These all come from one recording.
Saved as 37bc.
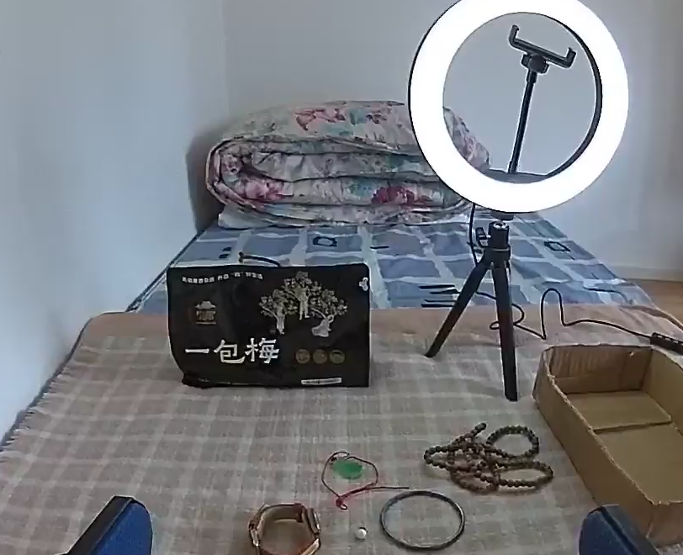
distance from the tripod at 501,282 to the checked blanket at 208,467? Around 0.385 m, point to point.
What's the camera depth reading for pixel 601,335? Roughly 0.722 m.
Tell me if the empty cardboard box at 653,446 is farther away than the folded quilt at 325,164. no
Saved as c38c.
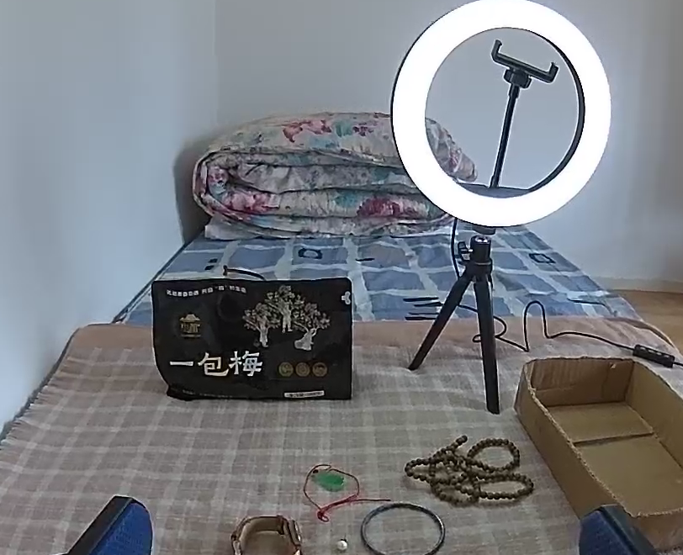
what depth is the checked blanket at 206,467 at Around 0.480 m.
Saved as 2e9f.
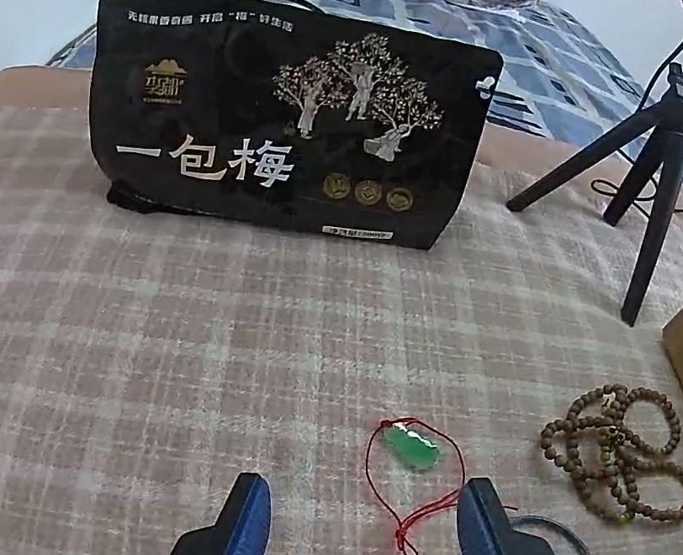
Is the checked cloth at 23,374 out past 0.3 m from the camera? no
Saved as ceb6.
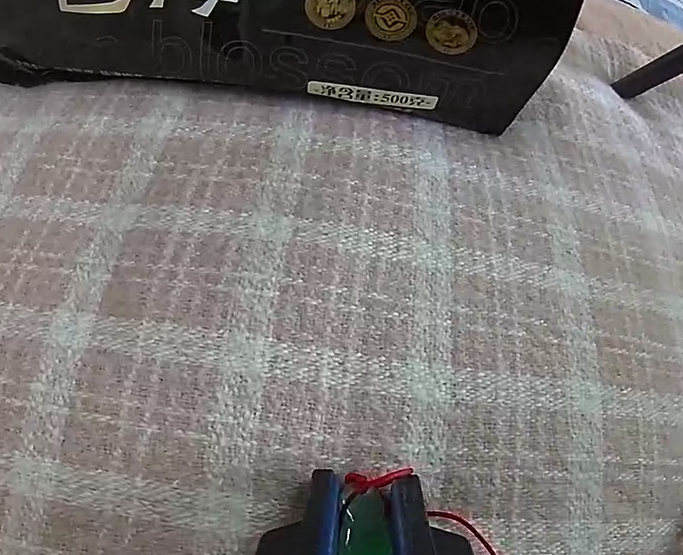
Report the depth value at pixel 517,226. The camera is 0.168 m from pixel 517,226.
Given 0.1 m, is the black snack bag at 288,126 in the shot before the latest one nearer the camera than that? no
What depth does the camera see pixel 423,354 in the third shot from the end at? That's 0.683 m.
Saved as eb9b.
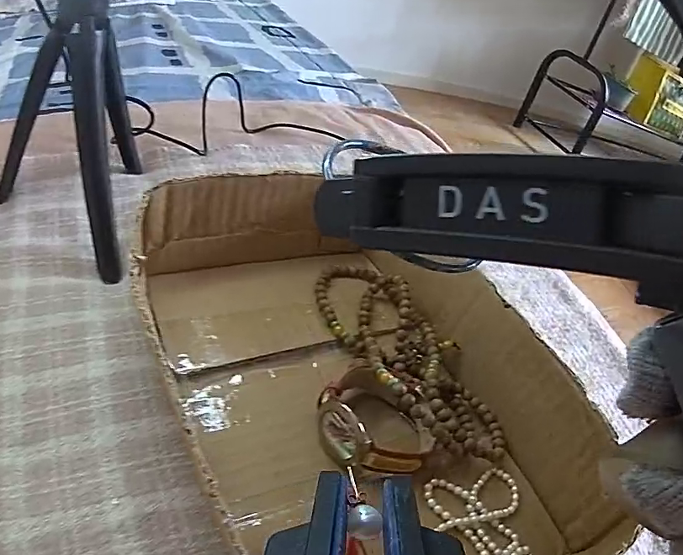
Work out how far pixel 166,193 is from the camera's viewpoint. Roughly 0.273 m from the viewpoint.
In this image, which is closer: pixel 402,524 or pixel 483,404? Pixel 402,524 is nearer.
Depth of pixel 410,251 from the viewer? Close to 0.097 m.
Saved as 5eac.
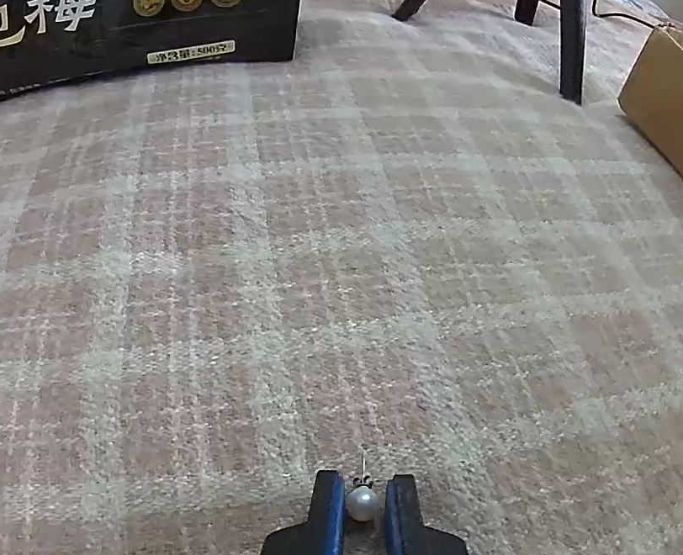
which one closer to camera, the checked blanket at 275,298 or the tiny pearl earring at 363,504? Should be the tiny pearl earring.
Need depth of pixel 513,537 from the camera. It's about 0.114 m away.
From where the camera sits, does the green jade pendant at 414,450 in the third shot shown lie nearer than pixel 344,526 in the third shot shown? no
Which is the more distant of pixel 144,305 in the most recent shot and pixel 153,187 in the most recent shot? Pixel 153,187 in the most recent shot is deeper.
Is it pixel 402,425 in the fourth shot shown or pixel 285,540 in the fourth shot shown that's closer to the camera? Going with pixel 285,540 in the fourth shot shown.
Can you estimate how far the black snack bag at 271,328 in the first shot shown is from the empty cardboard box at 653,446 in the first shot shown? About 0.449 m.
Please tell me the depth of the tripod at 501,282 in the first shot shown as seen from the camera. Approximately 0.591 m.
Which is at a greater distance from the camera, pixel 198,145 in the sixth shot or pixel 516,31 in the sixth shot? The farther one is pixel 516,31 in the sixth shot.
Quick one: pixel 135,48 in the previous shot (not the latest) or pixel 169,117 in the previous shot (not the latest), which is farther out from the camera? Pixel 135,48 in the previous shot (not the latest) lies farther out.
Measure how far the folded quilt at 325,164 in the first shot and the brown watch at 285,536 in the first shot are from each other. About 1.088 m apart.
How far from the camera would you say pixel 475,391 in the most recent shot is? Approximately 0.141 m.
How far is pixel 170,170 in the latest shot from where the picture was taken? Depth: 0.195 m.
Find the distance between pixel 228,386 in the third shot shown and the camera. It's about 0.255 m away.
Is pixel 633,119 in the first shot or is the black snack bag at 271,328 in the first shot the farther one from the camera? Pixel 633,119 in the first shot is more distant.
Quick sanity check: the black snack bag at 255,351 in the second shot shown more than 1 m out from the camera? no
